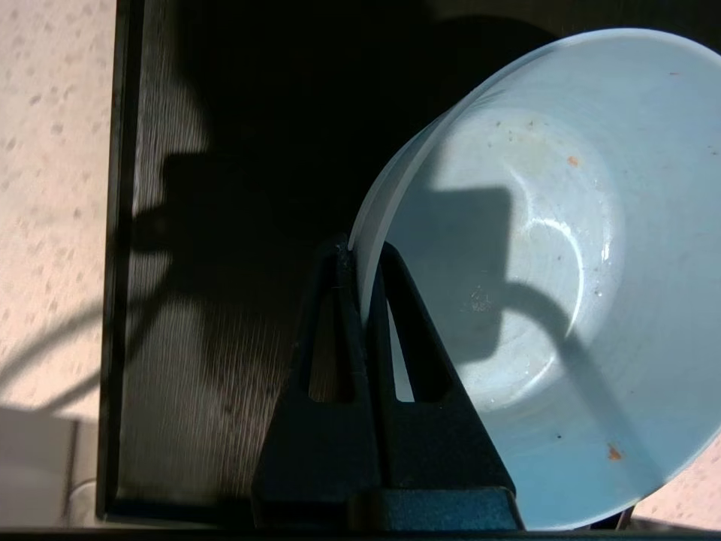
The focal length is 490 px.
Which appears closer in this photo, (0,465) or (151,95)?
(151,95)

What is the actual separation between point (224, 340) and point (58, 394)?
80mm

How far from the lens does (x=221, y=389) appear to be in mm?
209

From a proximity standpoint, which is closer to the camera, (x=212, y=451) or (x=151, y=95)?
(x=151, y=95)

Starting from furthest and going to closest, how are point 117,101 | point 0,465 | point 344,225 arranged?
point 0,465, point 344,225, point 117,101

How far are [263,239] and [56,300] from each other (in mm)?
91

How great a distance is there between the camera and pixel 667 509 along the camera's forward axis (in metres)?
0.271

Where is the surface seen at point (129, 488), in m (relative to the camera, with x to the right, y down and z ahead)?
(-0.107, 0.101, 0.214)

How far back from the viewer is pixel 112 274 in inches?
7.05

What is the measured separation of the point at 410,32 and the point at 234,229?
98mm

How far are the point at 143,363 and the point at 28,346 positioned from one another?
51 millimetres

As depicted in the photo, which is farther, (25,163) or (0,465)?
(0,465)

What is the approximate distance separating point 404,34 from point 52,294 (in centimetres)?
17.4

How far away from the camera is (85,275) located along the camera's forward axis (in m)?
0.190

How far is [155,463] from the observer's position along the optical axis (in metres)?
0.213

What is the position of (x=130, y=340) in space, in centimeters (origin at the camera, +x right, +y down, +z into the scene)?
(-9.7, 2.9, 19.6)

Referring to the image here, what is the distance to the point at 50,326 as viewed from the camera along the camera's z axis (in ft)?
0.639

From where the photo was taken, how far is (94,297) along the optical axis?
19.3 cm

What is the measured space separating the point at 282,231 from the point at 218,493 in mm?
129

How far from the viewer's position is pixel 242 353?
0.206 metres

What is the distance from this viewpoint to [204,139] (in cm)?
17.9

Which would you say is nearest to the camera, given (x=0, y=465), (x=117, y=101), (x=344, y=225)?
(x=117, y=101)

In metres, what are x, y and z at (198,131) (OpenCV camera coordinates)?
(-0.061, -0.052, 0.178)
